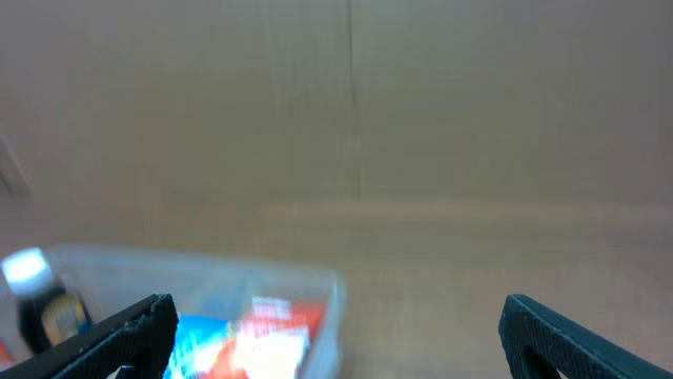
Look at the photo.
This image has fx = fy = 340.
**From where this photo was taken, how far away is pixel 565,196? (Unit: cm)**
That's 57.9 cm.

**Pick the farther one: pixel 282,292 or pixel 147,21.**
Pixel 147,21 lies farther out.

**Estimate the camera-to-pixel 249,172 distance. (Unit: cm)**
About 68.4 cm from the camera.

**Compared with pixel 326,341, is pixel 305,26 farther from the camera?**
yes

